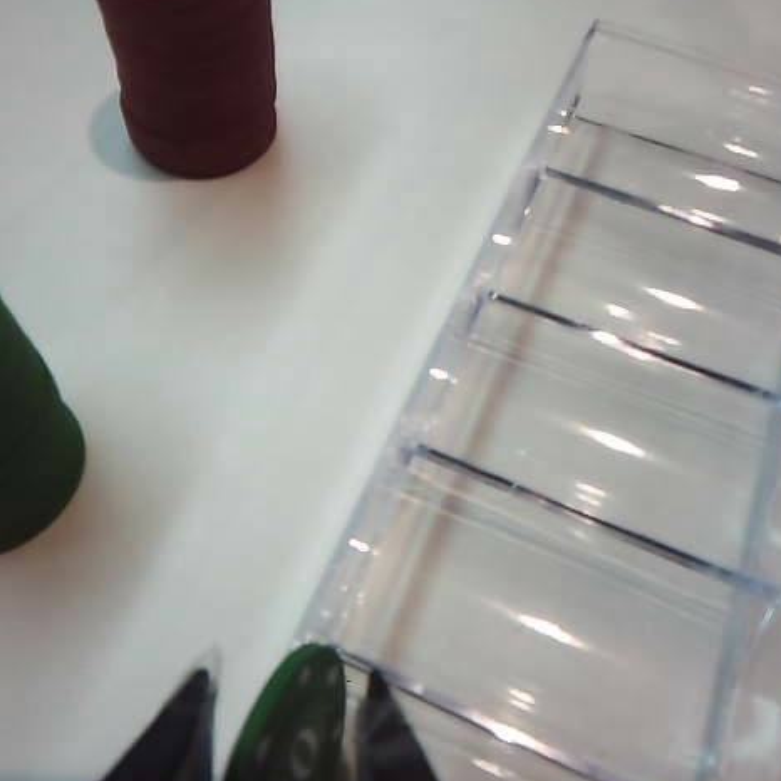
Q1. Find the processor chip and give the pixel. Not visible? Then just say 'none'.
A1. none

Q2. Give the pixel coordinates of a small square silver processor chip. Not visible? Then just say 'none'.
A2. none

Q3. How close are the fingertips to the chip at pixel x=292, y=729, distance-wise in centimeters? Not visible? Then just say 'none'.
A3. 1.4

